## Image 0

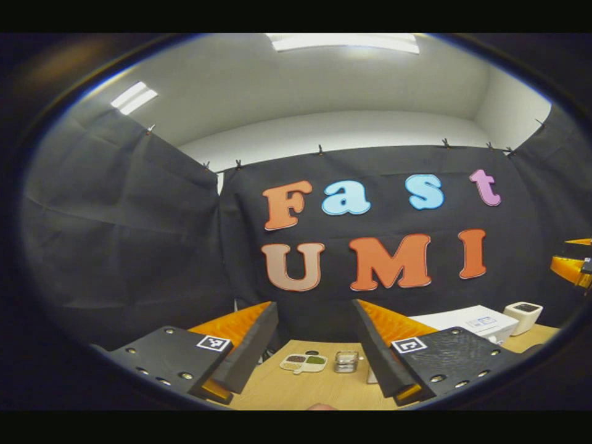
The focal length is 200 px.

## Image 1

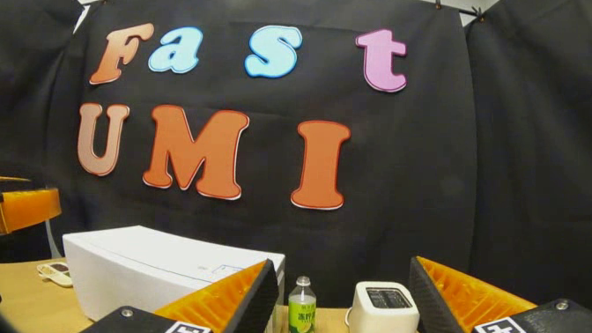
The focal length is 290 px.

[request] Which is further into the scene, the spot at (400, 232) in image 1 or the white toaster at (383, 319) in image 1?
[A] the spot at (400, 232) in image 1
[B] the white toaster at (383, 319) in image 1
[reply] A
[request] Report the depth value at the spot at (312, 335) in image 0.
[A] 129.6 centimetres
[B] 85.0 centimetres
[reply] B
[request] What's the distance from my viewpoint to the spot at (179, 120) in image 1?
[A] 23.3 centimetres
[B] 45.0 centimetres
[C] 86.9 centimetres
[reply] C
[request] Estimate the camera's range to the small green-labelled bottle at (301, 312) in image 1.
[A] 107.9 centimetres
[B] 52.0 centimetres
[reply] B
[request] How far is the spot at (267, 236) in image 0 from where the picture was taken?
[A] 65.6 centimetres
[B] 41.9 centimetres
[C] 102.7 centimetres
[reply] C
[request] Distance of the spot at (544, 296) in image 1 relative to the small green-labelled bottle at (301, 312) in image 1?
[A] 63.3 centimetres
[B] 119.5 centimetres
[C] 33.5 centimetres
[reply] A
